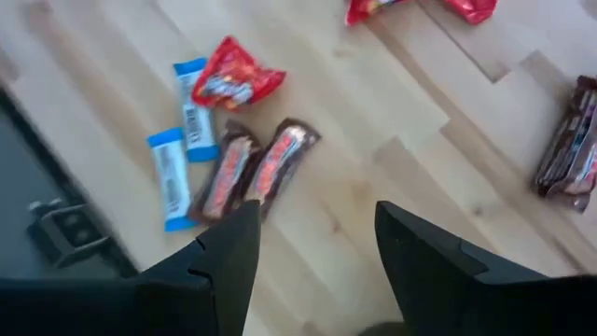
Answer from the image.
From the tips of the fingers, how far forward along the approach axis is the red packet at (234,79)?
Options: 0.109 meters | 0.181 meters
0.181 meters
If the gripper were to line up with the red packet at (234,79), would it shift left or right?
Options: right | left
left
